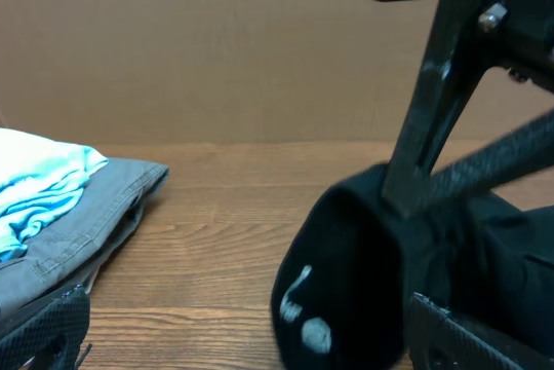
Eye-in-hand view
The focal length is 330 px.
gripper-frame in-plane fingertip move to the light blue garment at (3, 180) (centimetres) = left by 23.0, then down by 5.8
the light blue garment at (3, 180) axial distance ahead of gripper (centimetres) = 20.8
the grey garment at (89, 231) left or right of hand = left
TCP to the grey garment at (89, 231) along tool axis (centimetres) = 18.2
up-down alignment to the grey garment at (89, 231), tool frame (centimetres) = down by 9.8
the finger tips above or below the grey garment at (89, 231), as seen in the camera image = below
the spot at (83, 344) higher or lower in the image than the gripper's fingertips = lower
